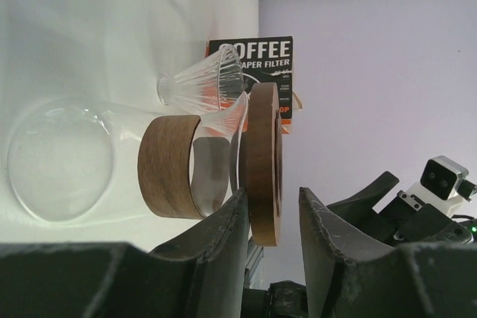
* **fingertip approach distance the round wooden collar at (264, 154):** 0.008 m
